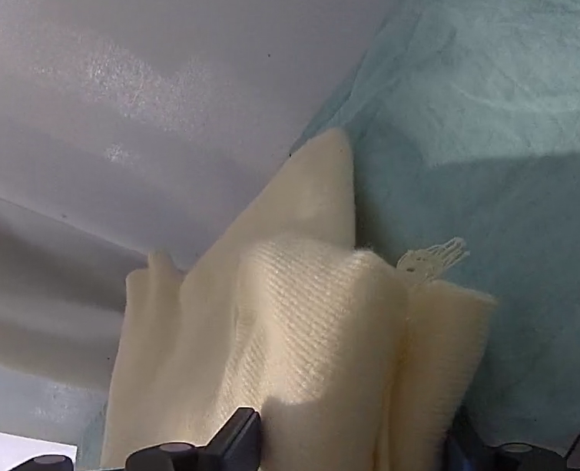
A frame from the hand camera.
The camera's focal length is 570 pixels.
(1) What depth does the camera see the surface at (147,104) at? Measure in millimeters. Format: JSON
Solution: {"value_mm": 397}
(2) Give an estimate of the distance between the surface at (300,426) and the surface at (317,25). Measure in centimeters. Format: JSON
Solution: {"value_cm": 32.1}
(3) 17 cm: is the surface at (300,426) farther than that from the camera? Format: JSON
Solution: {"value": false}
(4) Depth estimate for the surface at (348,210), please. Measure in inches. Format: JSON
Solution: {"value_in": 8.3}
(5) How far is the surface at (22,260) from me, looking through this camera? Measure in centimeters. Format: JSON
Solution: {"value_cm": 45.8}
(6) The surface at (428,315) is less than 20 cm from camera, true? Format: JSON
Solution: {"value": true}
